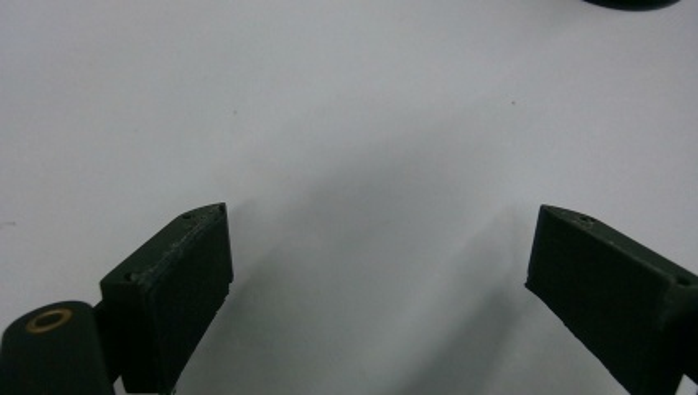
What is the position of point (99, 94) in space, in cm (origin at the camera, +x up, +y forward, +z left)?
(4.0, 13.8, 9.7)

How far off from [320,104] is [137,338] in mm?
101

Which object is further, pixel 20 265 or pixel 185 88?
pixel 185 88

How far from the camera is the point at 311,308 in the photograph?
109mm

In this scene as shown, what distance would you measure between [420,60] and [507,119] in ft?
0.141

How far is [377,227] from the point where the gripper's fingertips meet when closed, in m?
0.006

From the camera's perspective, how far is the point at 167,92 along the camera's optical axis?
13.9 cm

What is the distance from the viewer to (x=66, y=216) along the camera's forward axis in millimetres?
118

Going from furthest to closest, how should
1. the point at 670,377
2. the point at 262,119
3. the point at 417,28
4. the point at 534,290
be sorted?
the point at 417,28 → the point at 262,119 → the point at 534,290 → the point at 670,377

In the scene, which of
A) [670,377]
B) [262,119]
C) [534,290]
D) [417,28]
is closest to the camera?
[670,377]

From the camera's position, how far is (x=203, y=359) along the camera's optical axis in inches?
4.03

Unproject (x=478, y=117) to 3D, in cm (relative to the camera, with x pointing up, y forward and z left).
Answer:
(3.1, 13.7, -5.0)

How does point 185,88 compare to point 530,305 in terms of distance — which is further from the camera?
point 185,88

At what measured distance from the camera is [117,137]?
130 millimetres

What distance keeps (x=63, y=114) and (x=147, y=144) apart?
0.037 meters

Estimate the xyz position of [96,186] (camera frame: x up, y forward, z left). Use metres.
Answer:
(0.004, 0.122, 0.087)

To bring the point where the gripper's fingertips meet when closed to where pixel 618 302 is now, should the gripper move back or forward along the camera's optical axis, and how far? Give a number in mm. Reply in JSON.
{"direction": "back", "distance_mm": 45}

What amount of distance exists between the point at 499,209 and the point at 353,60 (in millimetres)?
83

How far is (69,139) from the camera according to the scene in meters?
0.129

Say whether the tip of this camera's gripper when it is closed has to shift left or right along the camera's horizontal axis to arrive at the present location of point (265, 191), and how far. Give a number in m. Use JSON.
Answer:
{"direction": "left", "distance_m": 0.038}

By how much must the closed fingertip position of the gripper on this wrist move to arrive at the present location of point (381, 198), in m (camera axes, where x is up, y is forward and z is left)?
(0.007, 0.010, -0.001)

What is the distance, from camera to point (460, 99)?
141 mm

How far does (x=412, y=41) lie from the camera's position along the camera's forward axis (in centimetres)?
15.2

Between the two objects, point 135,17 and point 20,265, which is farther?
point 135,17

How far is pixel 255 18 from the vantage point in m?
0.156

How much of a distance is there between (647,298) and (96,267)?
0.141 m

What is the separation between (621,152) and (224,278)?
0.479 feet
